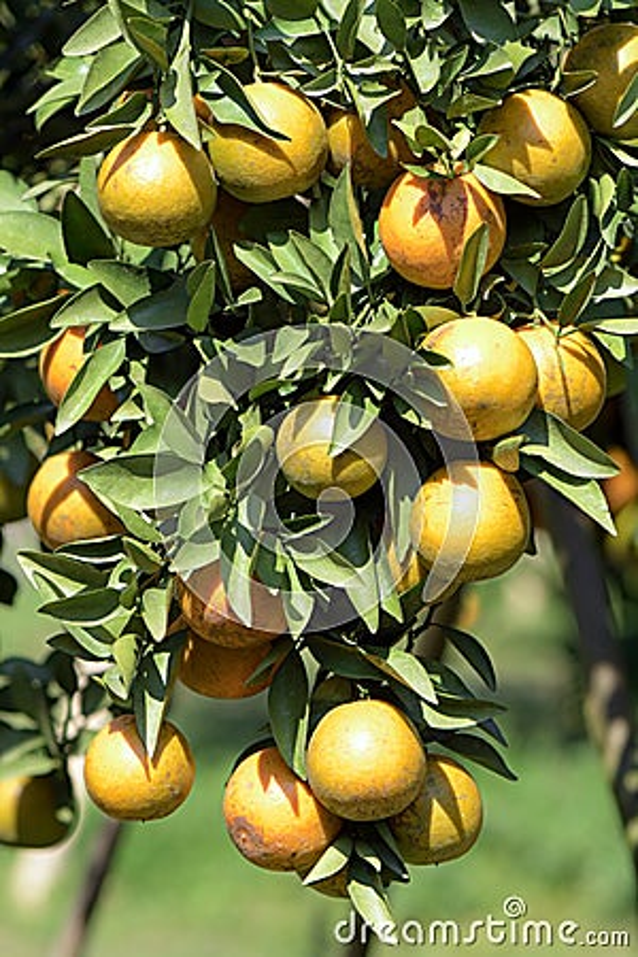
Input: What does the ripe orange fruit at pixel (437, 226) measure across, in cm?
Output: About 7 centimeters, judging by the image.
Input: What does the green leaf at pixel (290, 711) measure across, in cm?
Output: About 2 centimeters, judging by the image.
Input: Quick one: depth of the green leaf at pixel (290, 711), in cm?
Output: It's 134 centimeters away.
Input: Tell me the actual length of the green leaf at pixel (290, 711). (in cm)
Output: It measures roughly 7 centimeters.
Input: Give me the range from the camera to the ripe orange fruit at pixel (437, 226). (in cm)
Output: Around 129 centimeters.
